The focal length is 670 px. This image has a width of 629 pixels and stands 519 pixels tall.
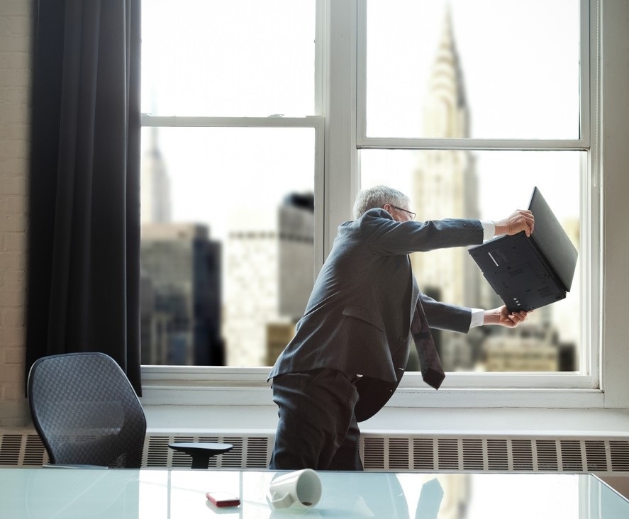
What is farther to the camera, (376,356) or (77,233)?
(77,233)

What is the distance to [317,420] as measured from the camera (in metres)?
2.14

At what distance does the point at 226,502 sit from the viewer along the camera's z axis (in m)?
1.45

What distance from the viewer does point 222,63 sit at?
124 inches

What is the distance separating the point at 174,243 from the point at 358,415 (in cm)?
126

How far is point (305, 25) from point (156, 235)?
1.22m

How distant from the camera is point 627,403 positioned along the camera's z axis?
297 cm

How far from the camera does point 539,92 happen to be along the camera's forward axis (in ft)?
10.1

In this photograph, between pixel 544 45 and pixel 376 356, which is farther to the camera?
pixel 544 45

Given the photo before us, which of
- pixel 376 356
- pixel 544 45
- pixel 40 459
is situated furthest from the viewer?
pixel 544 45

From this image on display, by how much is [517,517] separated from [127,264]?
1.98m

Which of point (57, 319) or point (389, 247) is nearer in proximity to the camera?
point (389, 247)

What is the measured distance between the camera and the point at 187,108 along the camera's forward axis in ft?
10.2

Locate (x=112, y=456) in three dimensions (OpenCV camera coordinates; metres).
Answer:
(-0.65, 0.63, 2.14)

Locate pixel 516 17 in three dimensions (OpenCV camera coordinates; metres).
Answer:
(0.94, -1.13, 3.11)

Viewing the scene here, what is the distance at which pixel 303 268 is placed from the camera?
3.10 m

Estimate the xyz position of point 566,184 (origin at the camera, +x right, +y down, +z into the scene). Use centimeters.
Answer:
(117, -35, 309)

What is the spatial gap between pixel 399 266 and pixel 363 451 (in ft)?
2.55

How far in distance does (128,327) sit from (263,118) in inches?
44.0

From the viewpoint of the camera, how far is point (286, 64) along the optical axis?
10.3 feet

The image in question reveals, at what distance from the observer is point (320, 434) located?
6.99 ft

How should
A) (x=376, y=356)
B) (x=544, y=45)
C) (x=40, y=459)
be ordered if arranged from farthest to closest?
(x=544, y=45), (x=40, y=459), (x=376, y=356)

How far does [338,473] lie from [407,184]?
169cm
